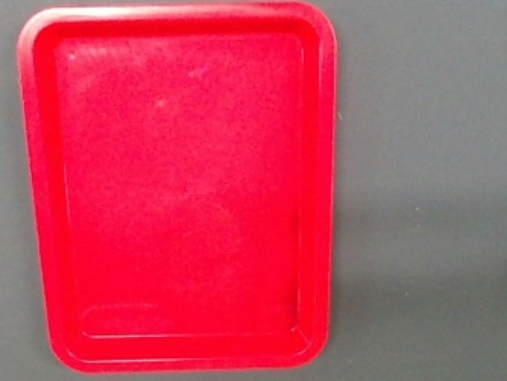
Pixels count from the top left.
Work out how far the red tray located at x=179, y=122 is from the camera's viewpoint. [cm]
The depth is 52.7 centimetres.

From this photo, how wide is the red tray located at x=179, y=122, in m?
About 0.264 metres across.

